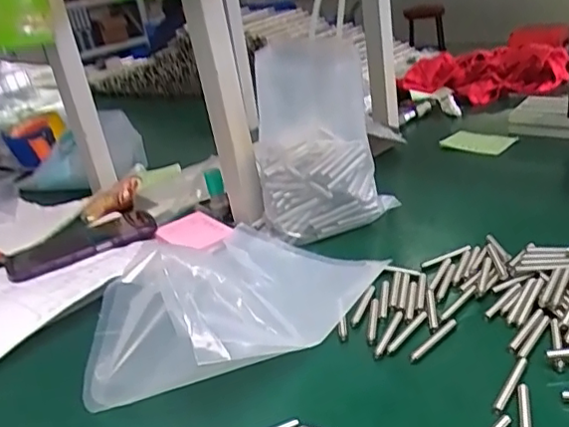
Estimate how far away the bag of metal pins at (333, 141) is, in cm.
65.7
